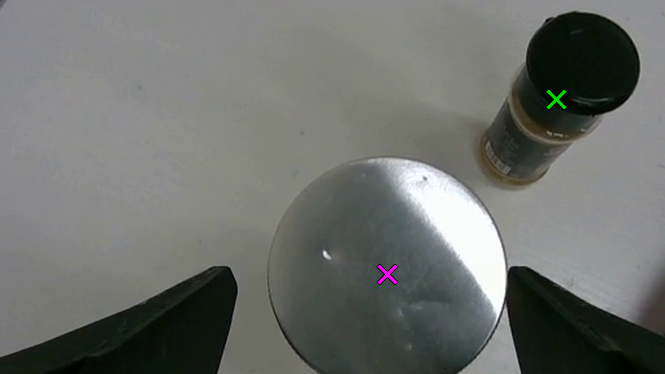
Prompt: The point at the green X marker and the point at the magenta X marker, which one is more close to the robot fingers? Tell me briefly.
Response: The point at the magenta X marker is nearer.

